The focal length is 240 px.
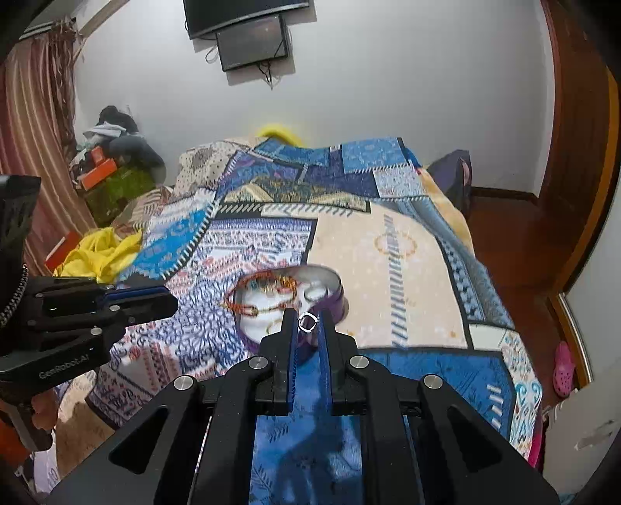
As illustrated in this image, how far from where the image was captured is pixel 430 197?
50.9 centimetres

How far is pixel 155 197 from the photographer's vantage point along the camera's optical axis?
98.8 centimetres

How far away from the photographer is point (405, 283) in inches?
8.82

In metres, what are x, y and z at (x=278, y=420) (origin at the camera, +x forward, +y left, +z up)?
(0.141, 0.017, -0.116)

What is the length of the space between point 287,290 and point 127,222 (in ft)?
3.763

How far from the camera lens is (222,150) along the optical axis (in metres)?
0.635

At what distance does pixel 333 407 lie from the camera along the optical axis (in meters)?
0.066

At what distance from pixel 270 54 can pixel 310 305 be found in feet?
4.488

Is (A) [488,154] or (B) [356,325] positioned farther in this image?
(A) [488,154]

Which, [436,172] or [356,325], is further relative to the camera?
[436,172]

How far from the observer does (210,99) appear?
47.23 inches

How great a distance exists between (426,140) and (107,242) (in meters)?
1.677

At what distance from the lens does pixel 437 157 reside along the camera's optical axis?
126.9 cm

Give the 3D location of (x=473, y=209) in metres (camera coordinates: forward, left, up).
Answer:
(1.279, -1.143, 0.312)

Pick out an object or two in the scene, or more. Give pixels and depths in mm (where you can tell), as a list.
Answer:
- screen (252,39)
- purple heart-shaped tin (337,295): 194 mm
- thin silver ring (307,321)

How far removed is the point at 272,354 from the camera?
85mm

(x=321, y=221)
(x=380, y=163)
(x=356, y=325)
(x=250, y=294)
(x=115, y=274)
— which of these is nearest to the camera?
(x=356, y=325)

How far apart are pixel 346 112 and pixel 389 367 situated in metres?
1.401
